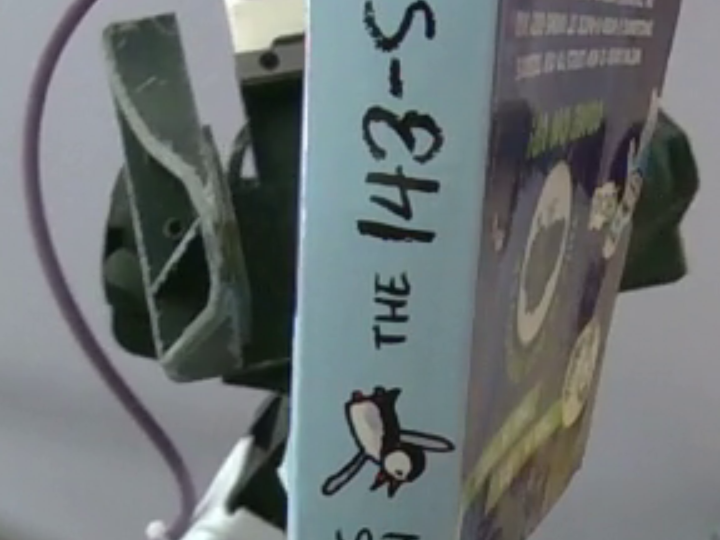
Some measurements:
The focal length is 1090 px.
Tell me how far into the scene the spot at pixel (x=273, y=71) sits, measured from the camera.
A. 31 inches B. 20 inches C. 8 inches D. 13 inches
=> D. 13 inches
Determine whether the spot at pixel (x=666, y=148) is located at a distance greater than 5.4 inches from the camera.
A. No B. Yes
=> B. Yes
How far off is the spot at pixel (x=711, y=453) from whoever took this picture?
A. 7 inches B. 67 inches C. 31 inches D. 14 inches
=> C. 31 inches
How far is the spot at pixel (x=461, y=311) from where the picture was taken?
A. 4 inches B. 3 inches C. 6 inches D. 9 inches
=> A. 4 inches
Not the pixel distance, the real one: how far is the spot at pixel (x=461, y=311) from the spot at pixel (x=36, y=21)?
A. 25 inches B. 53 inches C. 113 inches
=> A. 25 inches
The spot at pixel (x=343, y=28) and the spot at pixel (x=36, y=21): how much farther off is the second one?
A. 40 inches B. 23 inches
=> B. 23 inches
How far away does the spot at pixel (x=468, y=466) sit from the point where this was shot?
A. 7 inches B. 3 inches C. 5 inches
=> C. 5 inches
